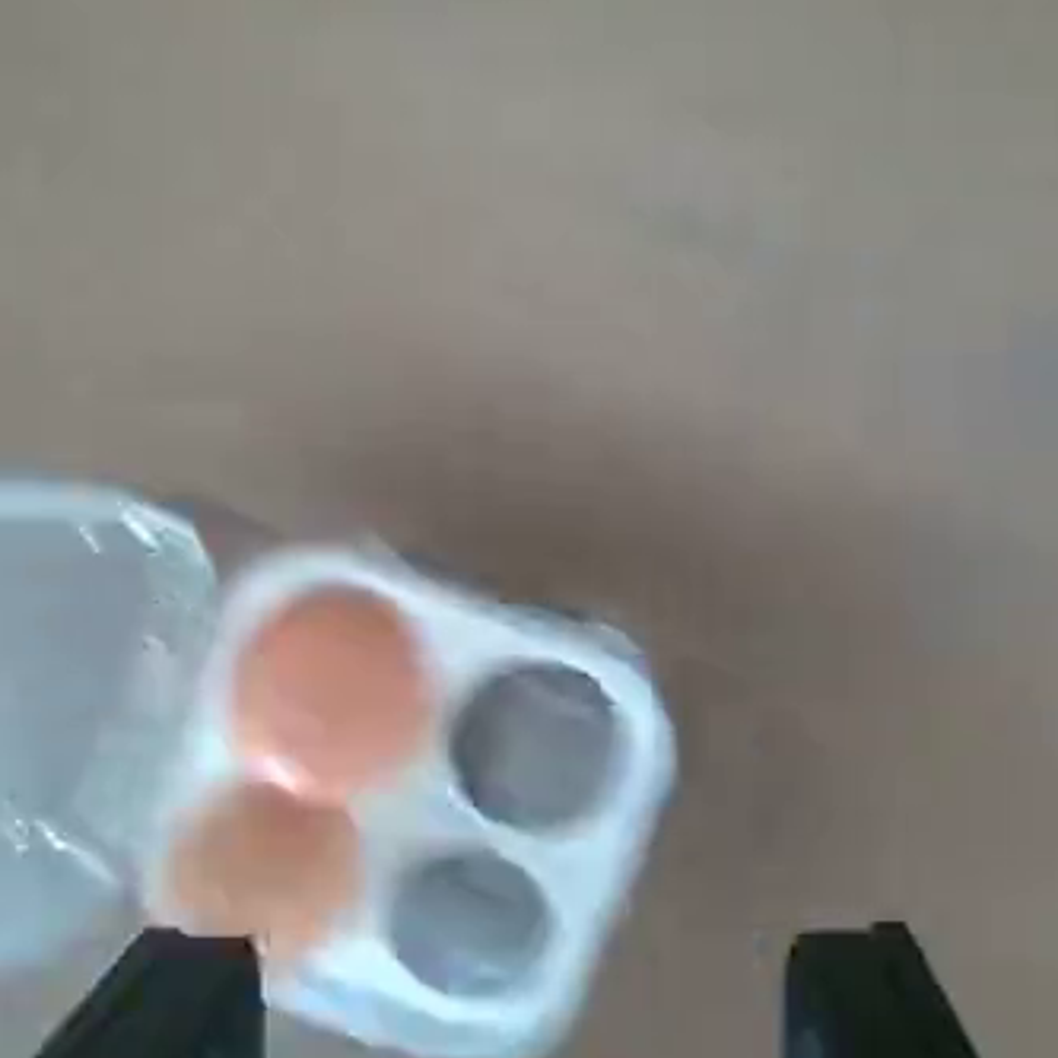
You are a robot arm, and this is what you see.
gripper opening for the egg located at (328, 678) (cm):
4.0
